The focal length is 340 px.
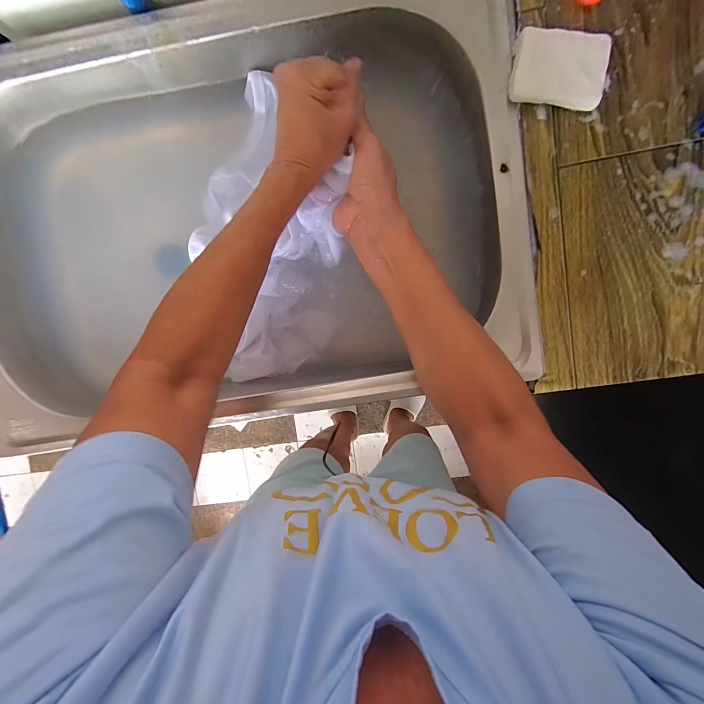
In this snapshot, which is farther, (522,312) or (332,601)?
(522,312)

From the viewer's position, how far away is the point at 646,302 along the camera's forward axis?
1.102 feet

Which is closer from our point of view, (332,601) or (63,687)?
(63,687)

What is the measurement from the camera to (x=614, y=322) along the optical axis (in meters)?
0.341

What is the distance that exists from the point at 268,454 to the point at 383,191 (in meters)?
1.121

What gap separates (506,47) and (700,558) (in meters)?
0.939

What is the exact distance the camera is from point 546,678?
12.8 centimetres

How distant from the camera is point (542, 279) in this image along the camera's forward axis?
13.33 inches

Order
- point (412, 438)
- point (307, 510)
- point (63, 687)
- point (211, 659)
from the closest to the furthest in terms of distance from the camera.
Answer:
1. point (63, 687)
2. point (211, 659)
3. point (307, 510)
4. point (412, 438)

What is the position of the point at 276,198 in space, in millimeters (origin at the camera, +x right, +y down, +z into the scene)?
(-65, -131, 291)

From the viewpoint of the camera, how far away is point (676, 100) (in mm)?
310

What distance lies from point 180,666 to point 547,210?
413mm

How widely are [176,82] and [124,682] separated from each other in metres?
0.486

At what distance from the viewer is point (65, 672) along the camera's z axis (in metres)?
0.116

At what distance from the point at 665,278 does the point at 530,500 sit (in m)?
0.281

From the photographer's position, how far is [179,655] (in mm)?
135

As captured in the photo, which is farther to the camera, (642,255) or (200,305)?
(642,255)

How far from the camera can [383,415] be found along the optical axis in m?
1.204

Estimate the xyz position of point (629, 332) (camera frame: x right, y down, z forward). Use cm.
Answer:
(27.8, -2.0, 34.0)

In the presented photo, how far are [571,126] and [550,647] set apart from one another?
398mm

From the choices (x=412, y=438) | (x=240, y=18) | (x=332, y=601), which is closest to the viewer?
(x=332, y=601)

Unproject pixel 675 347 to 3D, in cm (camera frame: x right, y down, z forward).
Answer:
(32.5, -0.4, 34.1)

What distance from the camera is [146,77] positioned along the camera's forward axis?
351mm
